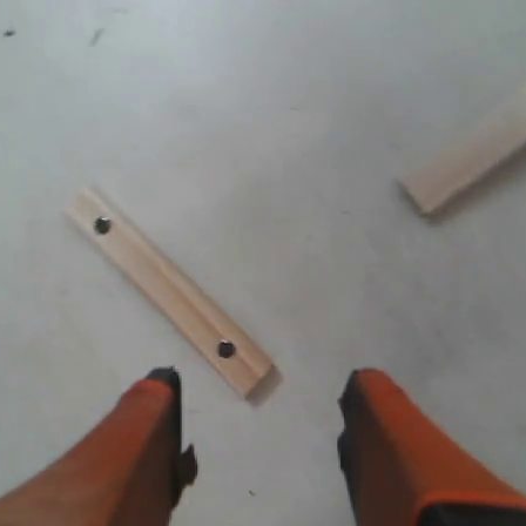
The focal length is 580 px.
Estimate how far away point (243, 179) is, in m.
0.24
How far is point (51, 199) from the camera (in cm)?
26.1
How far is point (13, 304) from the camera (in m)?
0.26
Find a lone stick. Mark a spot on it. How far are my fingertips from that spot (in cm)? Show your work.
Where the fingertips would meet: pixel (267, 410), depth ≈ 12.0 cm
Lone stick: pixel (168, 290), depth ≈ 24.2 cm
Forward = object depth − fingertip depth = 24.2 − 12.0 = 12.2 cm
Right of the fingertips ≈ -4.2 cm
Down from the fingertips ≈ -1.8 cm
Distance = √(forward² + right² + down²) = √(12.2² + (-4.2)² + (-1.8)²) = 13.0 cm
